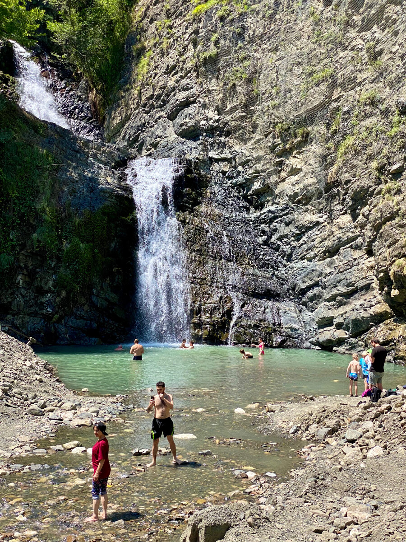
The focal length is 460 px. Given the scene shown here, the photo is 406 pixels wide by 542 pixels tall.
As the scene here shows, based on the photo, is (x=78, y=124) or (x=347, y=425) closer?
(x=347, y=425)

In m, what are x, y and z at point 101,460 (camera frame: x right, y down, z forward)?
(-1.29, 2.39, 5.77)

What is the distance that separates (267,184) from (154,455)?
77.9ft

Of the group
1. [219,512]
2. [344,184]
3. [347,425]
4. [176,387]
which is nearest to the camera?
[219,512]

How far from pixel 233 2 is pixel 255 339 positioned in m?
25.2

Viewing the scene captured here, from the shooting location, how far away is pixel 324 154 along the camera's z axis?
26297mm

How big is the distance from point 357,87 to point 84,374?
21.0m

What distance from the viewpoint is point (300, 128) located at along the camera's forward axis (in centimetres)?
2795

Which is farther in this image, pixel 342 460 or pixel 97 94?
pixel 97 94

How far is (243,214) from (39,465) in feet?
79.6

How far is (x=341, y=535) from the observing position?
453 cm

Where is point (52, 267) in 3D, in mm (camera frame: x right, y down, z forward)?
(-8358, -188, 25344)

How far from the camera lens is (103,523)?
5.44 m

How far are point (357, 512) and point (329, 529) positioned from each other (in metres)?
0.43

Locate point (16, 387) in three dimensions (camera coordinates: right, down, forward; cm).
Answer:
(-426, 265, 1038)

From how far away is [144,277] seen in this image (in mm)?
27344

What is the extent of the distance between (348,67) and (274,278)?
12.6m

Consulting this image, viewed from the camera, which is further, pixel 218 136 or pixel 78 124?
pixel 78 124

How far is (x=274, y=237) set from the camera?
2814 cm

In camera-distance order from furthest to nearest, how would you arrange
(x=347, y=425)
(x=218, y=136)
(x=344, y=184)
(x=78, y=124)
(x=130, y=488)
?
(x=78, y=124) → (x=218, y=136) → (x=344, y=184) → (x=347, y=425) → (x=130, y=488)

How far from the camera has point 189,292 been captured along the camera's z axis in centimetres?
2655

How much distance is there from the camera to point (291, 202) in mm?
27766

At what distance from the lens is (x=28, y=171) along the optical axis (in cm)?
2625
